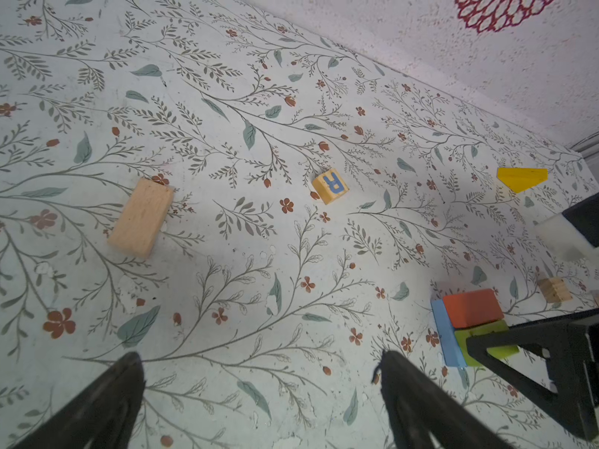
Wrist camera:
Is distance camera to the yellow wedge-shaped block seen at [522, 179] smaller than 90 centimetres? Yes
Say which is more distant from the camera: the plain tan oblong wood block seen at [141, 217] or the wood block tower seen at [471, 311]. wood block tower
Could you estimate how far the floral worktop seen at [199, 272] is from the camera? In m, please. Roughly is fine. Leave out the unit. 0.21
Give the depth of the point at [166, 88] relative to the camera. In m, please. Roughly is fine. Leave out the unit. 0.26
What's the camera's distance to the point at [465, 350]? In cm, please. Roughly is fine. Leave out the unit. 27
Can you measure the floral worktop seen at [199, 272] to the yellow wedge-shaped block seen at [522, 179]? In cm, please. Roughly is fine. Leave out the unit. 52
